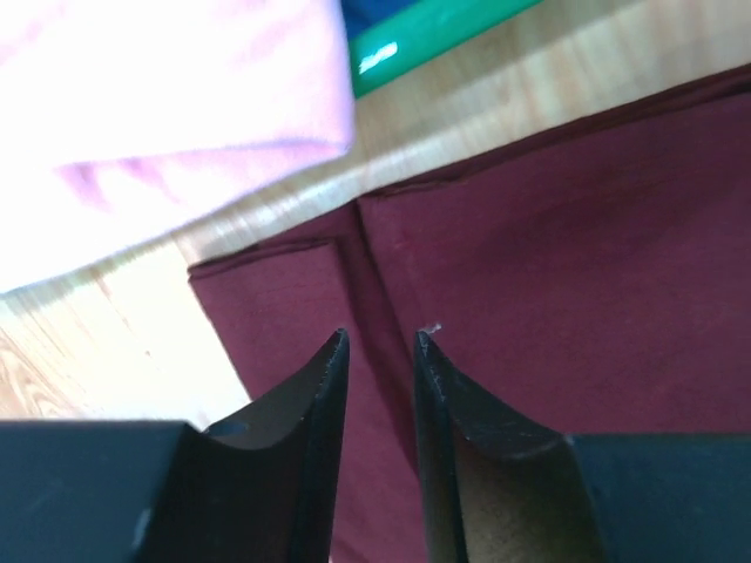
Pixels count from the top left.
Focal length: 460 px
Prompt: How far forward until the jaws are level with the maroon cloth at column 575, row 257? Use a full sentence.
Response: The remaining forward travel before the fingers are even with the maroon cloth at column 575, row 257 is 4 centimeters.

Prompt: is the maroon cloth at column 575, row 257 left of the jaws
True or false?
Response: false

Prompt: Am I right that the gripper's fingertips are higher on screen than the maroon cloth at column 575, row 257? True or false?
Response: False.

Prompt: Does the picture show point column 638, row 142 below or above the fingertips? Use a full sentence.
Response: In the picture, point column 638, row 142 is above the fingertips.

